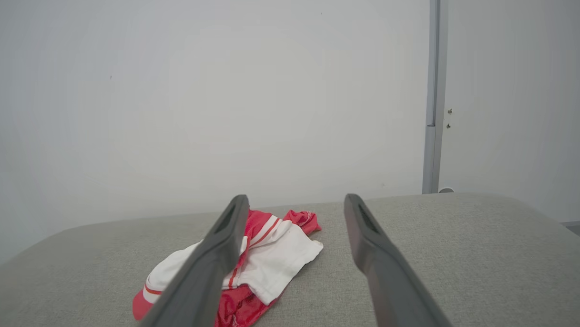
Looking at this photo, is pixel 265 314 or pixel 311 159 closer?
pixel 265 314

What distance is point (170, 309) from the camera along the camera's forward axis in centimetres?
6.1

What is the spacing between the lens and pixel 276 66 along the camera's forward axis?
0.562 meters

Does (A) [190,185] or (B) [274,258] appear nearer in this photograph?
(B) [274,258]

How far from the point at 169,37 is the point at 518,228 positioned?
0.764 metres

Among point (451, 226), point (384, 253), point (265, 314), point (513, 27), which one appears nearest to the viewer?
point (384, 253)

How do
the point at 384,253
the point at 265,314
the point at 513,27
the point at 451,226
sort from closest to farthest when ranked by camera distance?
the point at 384,253 < the point at 265,314 < the point at 451,226 < the point at 513,27

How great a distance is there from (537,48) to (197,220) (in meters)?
0.876

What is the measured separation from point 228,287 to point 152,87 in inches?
21.32

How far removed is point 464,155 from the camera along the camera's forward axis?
62.9 cm

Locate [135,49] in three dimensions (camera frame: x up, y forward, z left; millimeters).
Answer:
(274, 556, 372)

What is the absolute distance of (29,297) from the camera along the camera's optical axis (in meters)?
0.361

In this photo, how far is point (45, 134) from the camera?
2.118ft

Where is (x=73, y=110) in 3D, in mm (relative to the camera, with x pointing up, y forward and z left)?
(142, 616, 580)

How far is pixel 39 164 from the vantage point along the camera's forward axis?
0.679 m

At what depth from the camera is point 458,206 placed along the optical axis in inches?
16.23

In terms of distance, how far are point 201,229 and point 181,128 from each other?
11.70 inches

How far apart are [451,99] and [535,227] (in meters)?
0.354

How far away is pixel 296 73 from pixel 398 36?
24.5 centimetres

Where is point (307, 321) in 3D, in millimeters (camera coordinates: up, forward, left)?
(-166, 250, -18)

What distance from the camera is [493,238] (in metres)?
0.326

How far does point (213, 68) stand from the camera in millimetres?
568

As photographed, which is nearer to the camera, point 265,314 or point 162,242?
point 265,314
